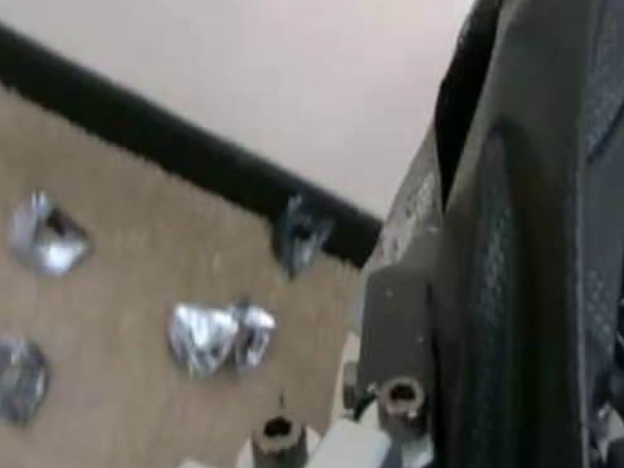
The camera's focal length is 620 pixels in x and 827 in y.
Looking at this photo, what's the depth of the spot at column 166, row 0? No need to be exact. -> Measured from the camera, the spot at column 166, row 0 is 54 cm away.
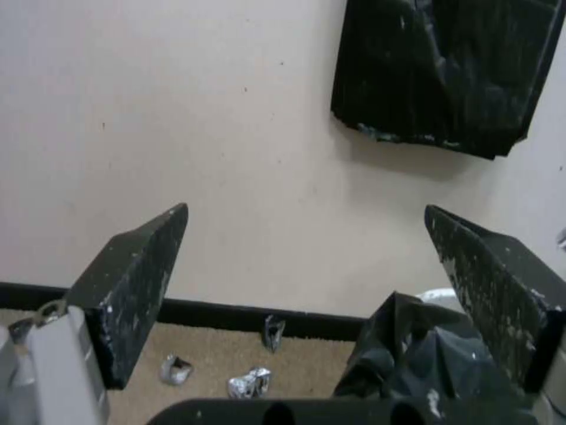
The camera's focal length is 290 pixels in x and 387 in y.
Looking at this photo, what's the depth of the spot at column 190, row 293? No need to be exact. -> Measured from the camera, the spot at column 190, row 293 is 68 cm away.
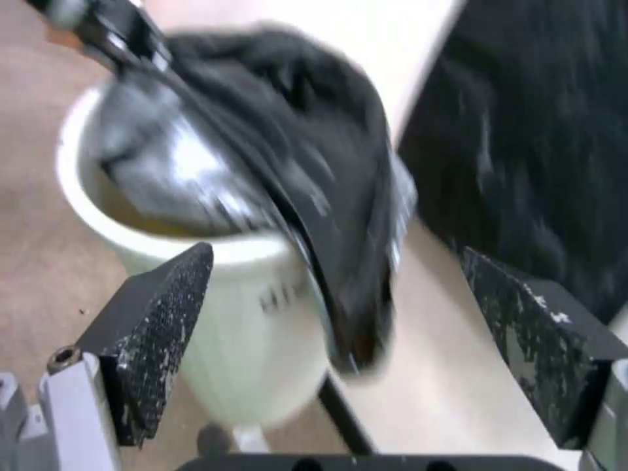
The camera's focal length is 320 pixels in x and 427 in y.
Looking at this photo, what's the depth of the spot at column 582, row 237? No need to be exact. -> Measured from the camera, the spot at column 582, row 237 is 34 cm away.
